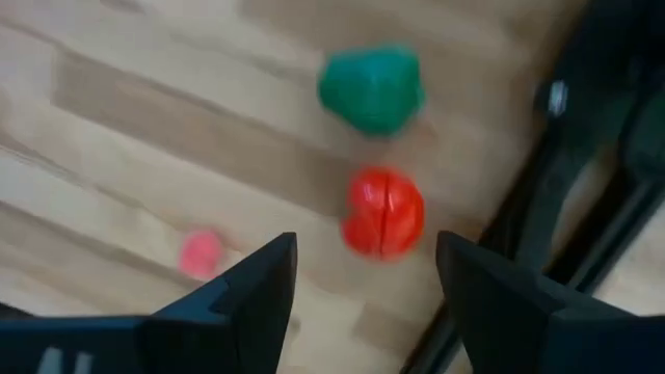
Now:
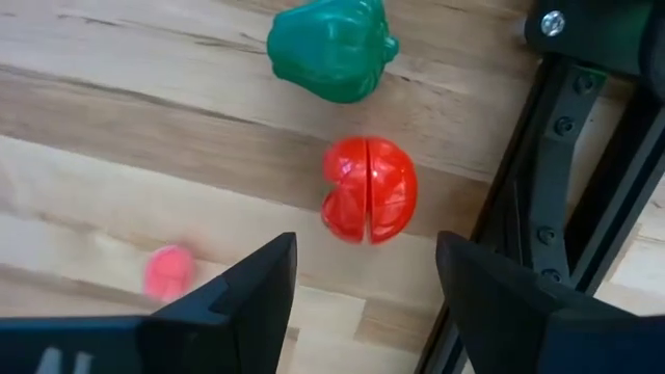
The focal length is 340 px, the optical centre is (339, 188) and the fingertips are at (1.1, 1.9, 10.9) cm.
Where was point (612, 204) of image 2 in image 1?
[590, 256]
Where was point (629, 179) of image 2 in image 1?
[606, 236]
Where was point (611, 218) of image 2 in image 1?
[588, 268]
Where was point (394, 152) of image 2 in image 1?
[409, 187]
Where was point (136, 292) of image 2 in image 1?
[169, 267]
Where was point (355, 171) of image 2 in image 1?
[375, 198]
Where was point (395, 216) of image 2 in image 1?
[402, 240]
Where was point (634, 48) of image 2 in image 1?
[619, 129]
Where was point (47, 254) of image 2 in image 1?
[99, 221]
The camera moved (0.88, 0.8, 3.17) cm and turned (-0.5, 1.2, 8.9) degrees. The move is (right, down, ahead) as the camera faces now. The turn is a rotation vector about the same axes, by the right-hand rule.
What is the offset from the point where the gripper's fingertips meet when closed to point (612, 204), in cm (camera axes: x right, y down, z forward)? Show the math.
In image 1: (590, 256)
Lens distortion: small
Corrected for the turn = (590, 256) rotated by (0.5, -1.2, -8.9) degrees = (586, 213)
Shift in x = 586 - 612 = -26 px
Pixels from centre = 586 - 339 = 247 px
Depth = (focal length × move right - pixels from centre × move ahead) / shift = (340 × 0.88 - 247 × 3.17) / (-26) = (299.2 - 782.99) / (-26) = -483.79 / (-26) = 18.6 cm
Right of the camera ≈ 15.2 cm
Down from the camera ≈ 0.9 cm
From the fingertips = (right, down, depth) - fingertips = (15.2, 0.9, 18.6) - (1.1, 1.9, 10.9) = (14.1, -1.0, 7.7) cm
Between the fingers? no
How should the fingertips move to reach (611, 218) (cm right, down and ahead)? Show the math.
In image 1: (588, 268)
Lens distortion: small
Corrected for the turn = (588, 268) rotated by (0.5, -1.2, -8.9) degrees = (586, 225)
Shift in x = 586 - 611 = -25 px
Pixels from centre = 586 - 339 = 247 px
Depth = (focal length × move right - pixels from centre × move ahead) / shift = (340 × 0.88 - 247 × 3.17) / (-25) = (299.2 - 782.99) / (-25) = -483.79 / (-25) = 19.4 cm
Right of the camera ≈ 15.8 cm
Down from the camera ≈ 1.8 cm
From the fingertips = (right, down, depth) - fingertips = (15.8, 1.8, 19.4) - (1.1, 1.9, 10.9) = (14.7, -0.1, 8.5) cm
Between the fingers? no
